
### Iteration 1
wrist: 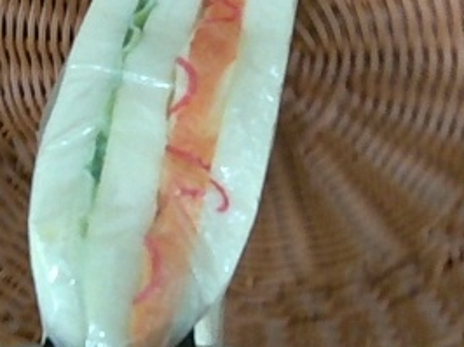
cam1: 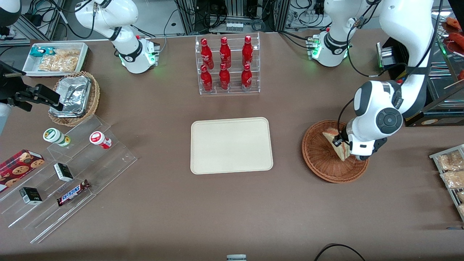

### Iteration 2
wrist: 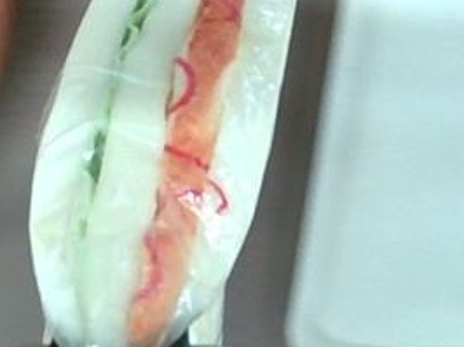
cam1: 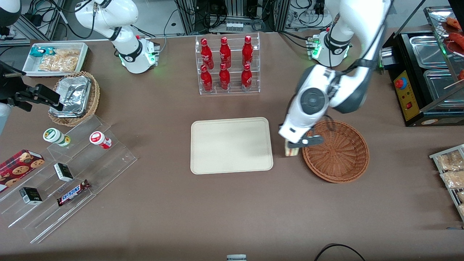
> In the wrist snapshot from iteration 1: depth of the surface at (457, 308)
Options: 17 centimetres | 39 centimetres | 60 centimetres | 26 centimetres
26 centimetres
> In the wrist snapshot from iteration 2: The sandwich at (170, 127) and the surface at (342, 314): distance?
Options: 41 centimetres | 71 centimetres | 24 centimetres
24 centimetres
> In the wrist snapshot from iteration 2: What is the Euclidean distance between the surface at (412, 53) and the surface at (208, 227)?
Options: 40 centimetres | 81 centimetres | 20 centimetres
20 centimetres
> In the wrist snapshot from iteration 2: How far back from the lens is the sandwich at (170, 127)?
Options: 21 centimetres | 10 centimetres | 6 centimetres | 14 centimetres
14 centimetres
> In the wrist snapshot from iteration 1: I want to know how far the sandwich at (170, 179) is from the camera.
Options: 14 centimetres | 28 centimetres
14 centimetres
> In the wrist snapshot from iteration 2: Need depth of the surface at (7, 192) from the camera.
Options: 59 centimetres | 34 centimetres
34 centimetres
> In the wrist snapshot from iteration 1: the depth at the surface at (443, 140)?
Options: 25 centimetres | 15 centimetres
25 centimetres
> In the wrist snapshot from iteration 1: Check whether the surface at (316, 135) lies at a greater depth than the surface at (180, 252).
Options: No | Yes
Yes
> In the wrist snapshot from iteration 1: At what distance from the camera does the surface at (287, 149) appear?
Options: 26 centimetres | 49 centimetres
26 centimetres
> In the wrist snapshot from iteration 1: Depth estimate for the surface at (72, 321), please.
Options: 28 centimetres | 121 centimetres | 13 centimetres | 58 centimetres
13 centimetres
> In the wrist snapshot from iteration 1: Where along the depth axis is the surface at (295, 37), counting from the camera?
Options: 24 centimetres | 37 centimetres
24 centimetres
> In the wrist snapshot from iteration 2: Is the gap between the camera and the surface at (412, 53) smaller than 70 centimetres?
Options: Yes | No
Yes
